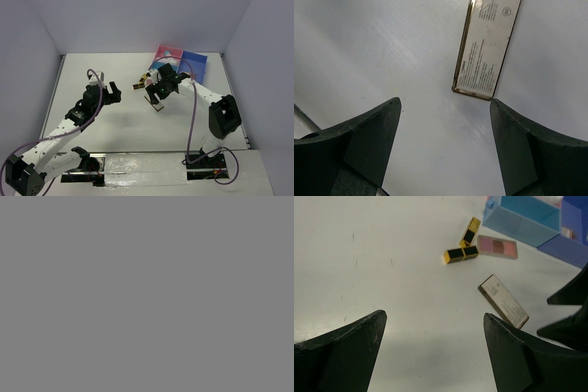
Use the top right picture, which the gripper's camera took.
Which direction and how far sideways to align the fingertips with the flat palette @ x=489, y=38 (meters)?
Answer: right by 0.046
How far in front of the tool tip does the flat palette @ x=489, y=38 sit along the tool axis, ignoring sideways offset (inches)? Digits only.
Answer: 3.4
